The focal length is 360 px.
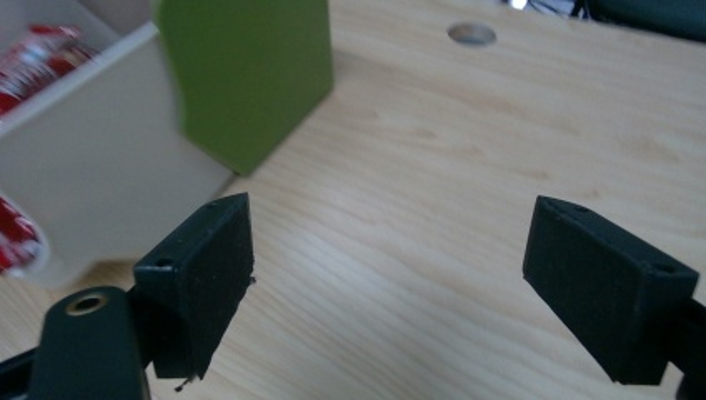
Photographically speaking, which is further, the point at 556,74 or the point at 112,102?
the point at 556,74

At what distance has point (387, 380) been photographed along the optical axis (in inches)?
6.86

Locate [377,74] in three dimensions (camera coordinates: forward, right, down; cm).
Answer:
(33.3, 2.3, -11.5)

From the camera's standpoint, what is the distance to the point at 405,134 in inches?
11.07

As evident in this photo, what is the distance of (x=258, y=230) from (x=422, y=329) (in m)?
0.114

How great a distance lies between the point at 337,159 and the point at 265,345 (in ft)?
0.446

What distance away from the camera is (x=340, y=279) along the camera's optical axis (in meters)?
0.207

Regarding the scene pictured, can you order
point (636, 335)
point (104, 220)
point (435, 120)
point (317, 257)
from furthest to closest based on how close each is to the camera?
point (435, 120) > point (317, 257) > point (104, 220) > point (636, 335)

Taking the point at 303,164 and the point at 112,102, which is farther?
the point at 303,164

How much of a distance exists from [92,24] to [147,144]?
13.8cm

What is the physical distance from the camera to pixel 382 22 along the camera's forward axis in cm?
39.5

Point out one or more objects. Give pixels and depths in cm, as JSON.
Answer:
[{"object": "green box", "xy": [245, 75], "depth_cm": 21.4}, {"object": "white drawer", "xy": [107, 157], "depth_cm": 16.4}]

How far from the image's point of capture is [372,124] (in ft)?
0.949

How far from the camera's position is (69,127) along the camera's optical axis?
0.144 m

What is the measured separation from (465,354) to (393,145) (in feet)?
0.500

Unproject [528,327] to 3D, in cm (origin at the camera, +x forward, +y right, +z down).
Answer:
(18.8, 9.2, 6.7)

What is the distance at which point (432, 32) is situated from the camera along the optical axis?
379 millimetres

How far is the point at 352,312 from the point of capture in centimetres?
19.5
